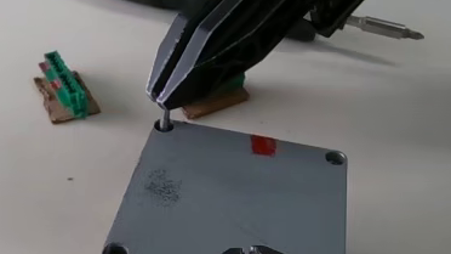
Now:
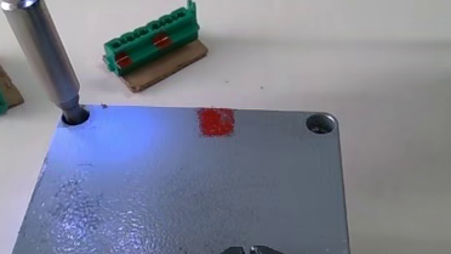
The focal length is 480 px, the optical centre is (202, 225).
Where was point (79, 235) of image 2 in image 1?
[165, 204]
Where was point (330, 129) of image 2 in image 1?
[341, 162]
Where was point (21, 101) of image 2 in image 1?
[98, 111]
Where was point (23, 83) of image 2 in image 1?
[100, 97]
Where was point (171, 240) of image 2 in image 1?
[227, 217]
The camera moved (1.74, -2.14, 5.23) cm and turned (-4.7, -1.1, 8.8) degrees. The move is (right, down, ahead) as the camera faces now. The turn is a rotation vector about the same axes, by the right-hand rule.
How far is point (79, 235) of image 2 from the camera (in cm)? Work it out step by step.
Match in image 1: (165, 204)
Lens distortion: small
With the camera's turn undone = (165, 204) rotated by (4.7, 1.1, -8.8) degrees = (168, 170)
Disparity in x = 168 - 79 = 89 px
Pixels from centre = 168 - 202 = -34 px
Depth = (focal length · move right - pixels from centre · move ahead) / disparity = (480 · 1.74 - (-34) · 5.23) / 89 = (835.2 - (-177.82)) / 89 = 1013.02 / 89 = 11.4 cm
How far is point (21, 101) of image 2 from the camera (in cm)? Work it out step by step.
Match in image 1: (98, 111)
Lens distortion: small
With the camera's turn undone = (98, 111) rotated by (4.7, 1.1, -8.8) degrees = (86, 86)
Disparity in x = 86 - 21 = 65 px
Pixels from centre = 86 - 202 = -116 px
Depth = (focal length · move right - pixels from centre · move ahead) / disparity = (480 · 1.74 - (-116) · 5.23) / 65 = (835.2 - (-606.68)) / 65 = 1441.88 / 65 = 22.2 cm
